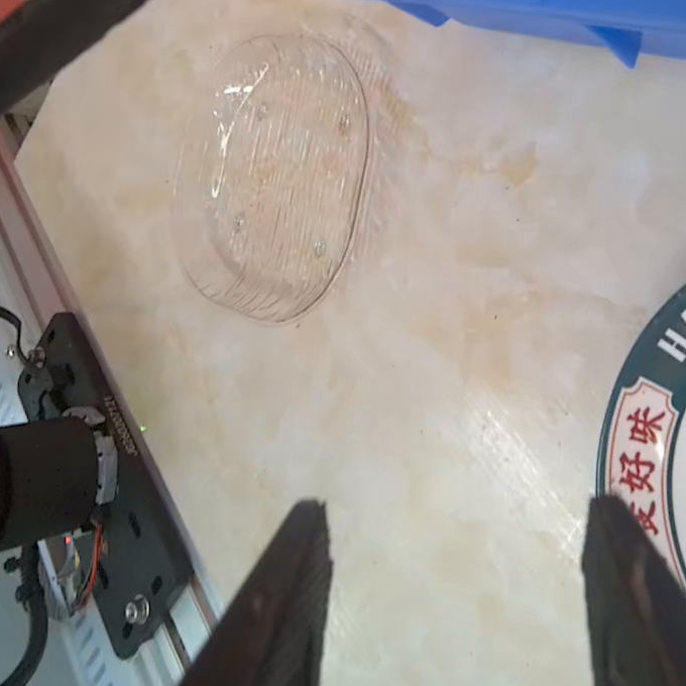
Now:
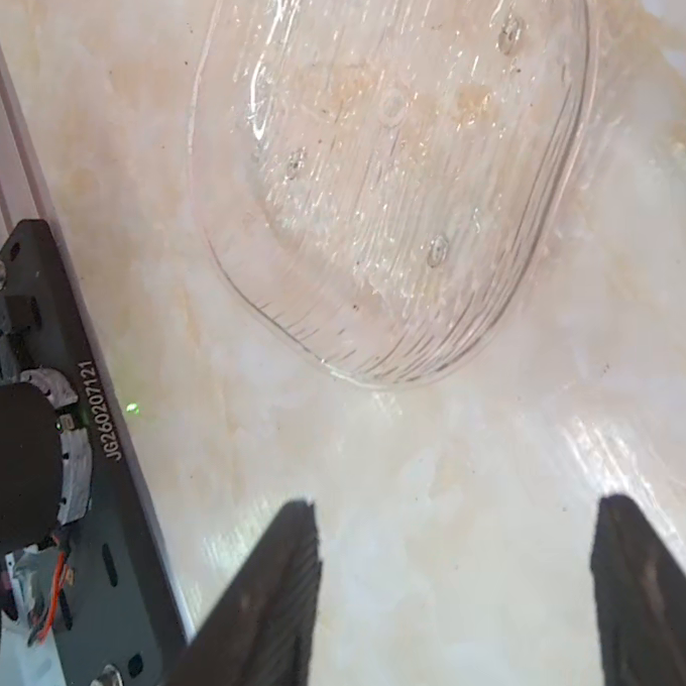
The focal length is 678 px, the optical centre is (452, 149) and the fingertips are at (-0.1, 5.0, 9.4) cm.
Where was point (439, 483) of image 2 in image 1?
[333, 381]
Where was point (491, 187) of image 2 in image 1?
[343, 205]
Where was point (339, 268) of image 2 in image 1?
[267, 275]
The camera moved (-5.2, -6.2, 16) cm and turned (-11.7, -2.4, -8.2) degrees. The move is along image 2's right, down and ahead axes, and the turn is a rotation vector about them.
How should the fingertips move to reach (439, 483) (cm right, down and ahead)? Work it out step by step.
Match in image 1: (333, 381)
Lens distortion: small
Without the rotation = (333, 381) rotated by (11.7, 2.4, 8.2) degrees = (346, 218)
Disparity in y = 218 − 483 = -265 px
Pixels from centre = 218 − 149 = 69 px
Depth = (focal length × move down − pixels from centre × move ahead) ÷ disparity = (678 × (-6.2) − 69 × 16) ÷ (-265) = (-4203.6 − 1104) ÷ (-265) = -5307.6 ÷ (-265) = 20.0 cm
Right of the camera ≈ -0.4 cm
Down from the camera ≈ 9.3 cm
From the fingertips = (right, down, depth) − fingertips = (-0.4, 9.3, 20.0) − (-0.1, 5.0, 9.4) = (-0.3, 4.3, 10.6) cm
Between the fingers? no
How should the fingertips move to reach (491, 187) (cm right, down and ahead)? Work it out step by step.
Match in image 1: (343, 205)
Lens distortion: small
Without the rotation = (343, 205) rotated by (11.7, 2.4, 8.2) degrees = (374, 52)
Disparity in y = 52 − 187 = -135 px
Pixels from centre = 52 − 149 = -97 px
Depth = (focal length × move down − pixels from centre × move ahead) ÷ disparity = (678 × (-6.2) − (-97) × 16) ÷ (-135) = (-4203.6 − (-1552)) ÷ (-135) = -2651.6 ÷ (-135) = 19.6 cm
Right of the camera = (x − centre x) × depth ÷ focal length = (491 − 452) × 19.6 ÷ 678 = 1.1 cm
Down from the camera = (y − centre y) × depth ÷ focal length = (187 − 149) × 19.6 ÷ 678 = 1.1 cm
From the fingertips = (right, down, depth) − fingertips = (1.1, 1.1, 19.6) − (-0.1, 5.0, 9.4) = (1.2, -3.9, 10.2) cm
Between the fingers? no
